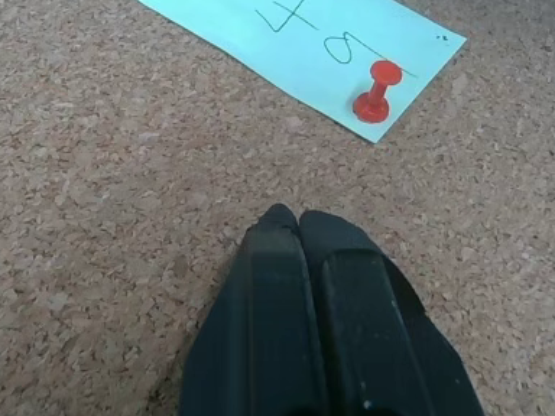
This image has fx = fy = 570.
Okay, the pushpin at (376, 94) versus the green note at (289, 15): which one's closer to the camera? Looks like the pushpin.
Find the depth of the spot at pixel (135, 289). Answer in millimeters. Maybe 96 millimeters.
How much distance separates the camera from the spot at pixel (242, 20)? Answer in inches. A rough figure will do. About 6 inches.
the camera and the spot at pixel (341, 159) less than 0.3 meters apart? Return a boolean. true
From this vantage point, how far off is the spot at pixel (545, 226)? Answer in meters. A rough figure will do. The camera is 0.12 meters from the spot at pixel (545, 226).
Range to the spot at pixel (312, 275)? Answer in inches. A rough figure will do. Somewhere near 3 inches.
